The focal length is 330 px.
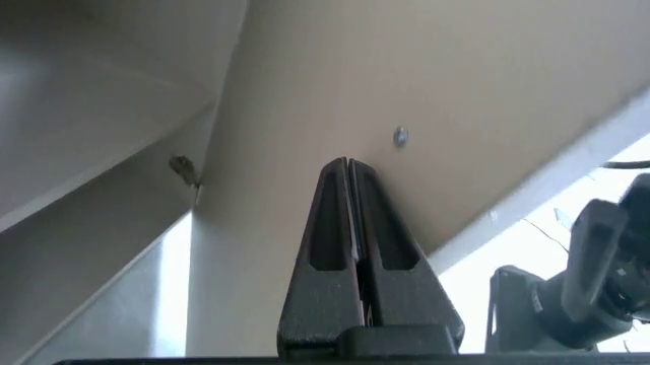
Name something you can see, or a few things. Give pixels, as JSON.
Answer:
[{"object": "door", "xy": [477, 112]}]

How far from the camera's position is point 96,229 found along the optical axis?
1.844 feet

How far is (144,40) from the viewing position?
17.97 inches

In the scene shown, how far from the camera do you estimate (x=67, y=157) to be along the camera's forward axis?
0.320 metres

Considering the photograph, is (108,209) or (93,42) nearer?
(93,42)

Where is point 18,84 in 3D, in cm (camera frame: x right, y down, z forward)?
(-33.5, -11.2, 36.0)

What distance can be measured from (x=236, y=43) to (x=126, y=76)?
15.4 centimetres

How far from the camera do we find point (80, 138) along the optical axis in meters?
0.342

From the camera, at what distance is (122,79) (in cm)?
42.4

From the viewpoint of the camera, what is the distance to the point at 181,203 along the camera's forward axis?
0.645 metres

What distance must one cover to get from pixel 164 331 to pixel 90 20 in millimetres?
534

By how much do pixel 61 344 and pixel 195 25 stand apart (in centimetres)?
54.5

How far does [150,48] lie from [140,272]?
43.1 centimetres

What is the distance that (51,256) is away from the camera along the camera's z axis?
1.680ft

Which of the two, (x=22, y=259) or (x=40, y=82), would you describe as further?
(x=22, y=259)

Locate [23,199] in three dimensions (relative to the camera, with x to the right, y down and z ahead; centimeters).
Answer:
(-25.3, 1.1, 27.6)

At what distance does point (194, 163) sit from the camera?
22.15 inches
